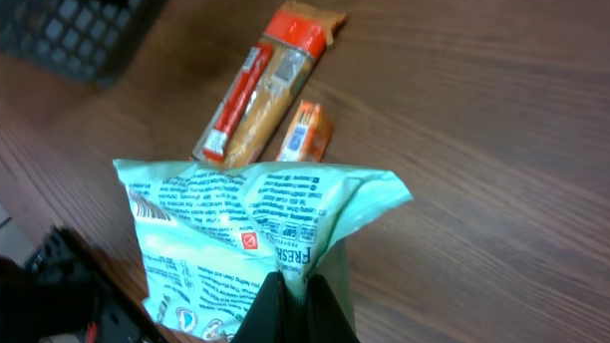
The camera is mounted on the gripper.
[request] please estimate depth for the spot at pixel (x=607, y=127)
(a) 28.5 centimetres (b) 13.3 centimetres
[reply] a
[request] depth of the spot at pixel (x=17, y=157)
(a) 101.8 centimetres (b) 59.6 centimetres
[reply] b
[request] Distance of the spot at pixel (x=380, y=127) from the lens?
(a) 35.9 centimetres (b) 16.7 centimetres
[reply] a
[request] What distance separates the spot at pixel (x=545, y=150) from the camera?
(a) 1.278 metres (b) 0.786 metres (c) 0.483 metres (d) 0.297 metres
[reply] d
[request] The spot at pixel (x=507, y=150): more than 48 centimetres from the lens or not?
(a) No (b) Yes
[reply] a
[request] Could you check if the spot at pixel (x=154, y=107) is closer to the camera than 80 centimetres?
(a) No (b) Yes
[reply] b
